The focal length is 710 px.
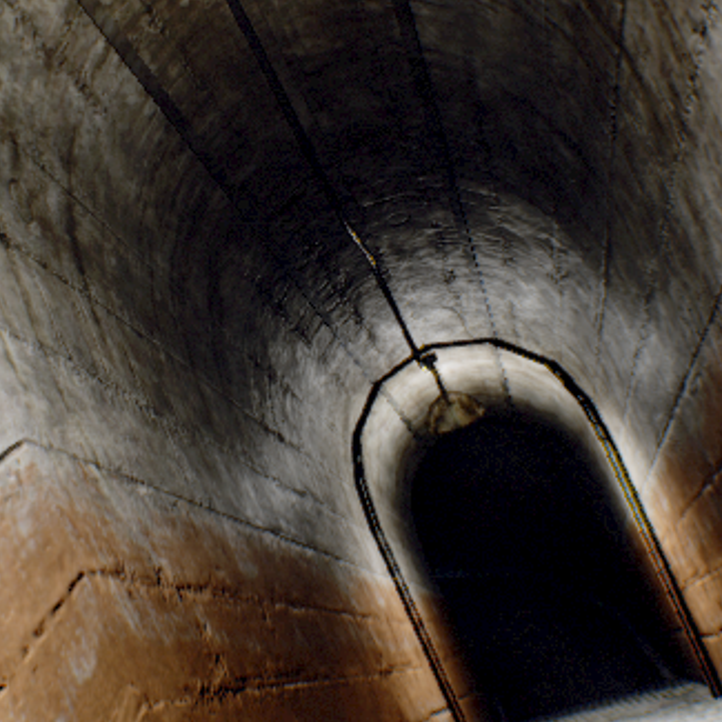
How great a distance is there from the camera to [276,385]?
12.3ft

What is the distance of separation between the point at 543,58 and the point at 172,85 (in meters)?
1.19

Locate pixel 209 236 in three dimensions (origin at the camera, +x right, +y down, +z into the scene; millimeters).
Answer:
(-622, -516, 2806)

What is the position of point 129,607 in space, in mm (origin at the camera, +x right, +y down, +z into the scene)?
(-583, 595, 1822)

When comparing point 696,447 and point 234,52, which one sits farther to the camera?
point 696,447

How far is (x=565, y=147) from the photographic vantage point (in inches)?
102

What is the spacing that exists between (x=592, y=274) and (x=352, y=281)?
3.94ft

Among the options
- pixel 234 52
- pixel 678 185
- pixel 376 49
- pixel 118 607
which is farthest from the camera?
pixel 376 49

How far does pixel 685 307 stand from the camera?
97.1 inches

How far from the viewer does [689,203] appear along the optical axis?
79.4 inches

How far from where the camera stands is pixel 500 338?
4.99 metres

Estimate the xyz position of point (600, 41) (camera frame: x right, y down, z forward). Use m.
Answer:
(0.65, -0.88, 1.93)

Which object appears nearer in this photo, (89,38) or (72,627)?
(72,627)

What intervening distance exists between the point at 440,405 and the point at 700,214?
3400 millimetres

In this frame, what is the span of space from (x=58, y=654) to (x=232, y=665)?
0.88 metres

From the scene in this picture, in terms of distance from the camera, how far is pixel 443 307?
178 inches

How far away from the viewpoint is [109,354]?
2159mm

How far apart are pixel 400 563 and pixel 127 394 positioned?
409cm

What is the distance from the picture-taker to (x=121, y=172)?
2.22 metres

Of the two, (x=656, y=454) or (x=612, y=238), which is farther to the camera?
(x=656, y=454)

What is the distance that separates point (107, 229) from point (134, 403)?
1.88 feet

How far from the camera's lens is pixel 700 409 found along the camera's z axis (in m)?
2.85

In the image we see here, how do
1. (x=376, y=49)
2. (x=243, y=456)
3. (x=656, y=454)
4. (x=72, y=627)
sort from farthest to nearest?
(x=656, y=454), (x=243, y=456), (x=376, y=49), (x=72, y=627)
